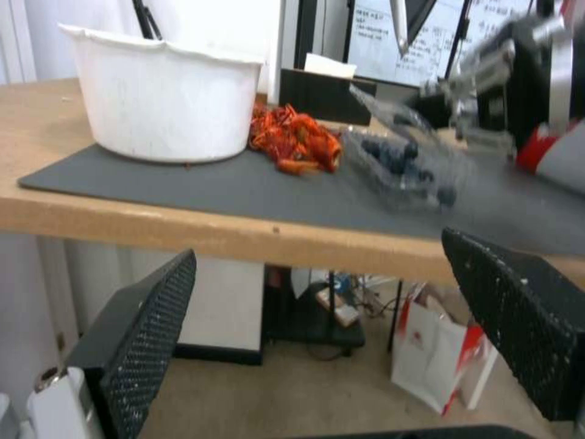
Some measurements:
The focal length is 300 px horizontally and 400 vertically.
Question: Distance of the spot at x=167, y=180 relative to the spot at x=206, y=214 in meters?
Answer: 0.069 metres

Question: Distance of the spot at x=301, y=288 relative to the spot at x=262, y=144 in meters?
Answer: 0.983 metres

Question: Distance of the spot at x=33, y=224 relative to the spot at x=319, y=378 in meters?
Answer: 1.074 metres

